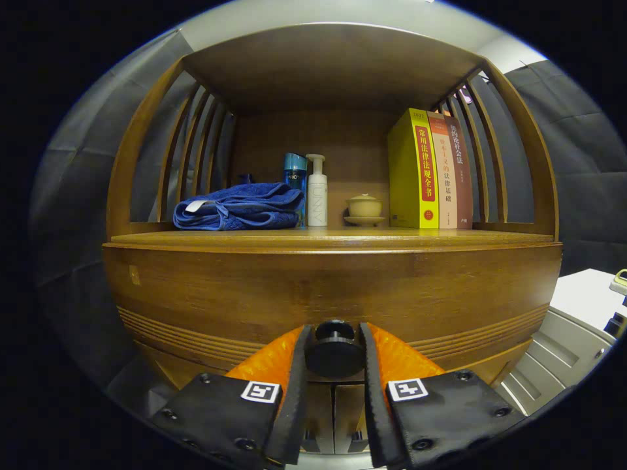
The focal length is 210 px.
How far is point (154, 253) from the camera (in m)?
0.15
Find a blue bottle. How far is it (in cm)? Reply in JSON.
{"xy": [294, 160], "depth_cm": 42.1}
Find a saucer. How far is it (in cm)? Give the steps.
Position in the image: (364, 220)
Edges: (346, 221), (379, 221)
Apparent size = 379 - 346 = 33 px
True size ≈ 7.1 cm
Distance from the camera = focal length * true size / apparent size = 210 * 7.1 / 33 = 45.2 cm
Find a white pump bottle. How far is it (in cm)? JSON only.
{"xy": [317, 180], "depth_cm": 45.8}
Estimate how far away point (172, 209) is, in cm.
28.5
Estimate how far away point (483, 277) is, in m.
0.16
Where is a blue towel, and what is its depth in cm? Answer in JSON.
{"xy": [256, 204], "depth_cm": 24.8}
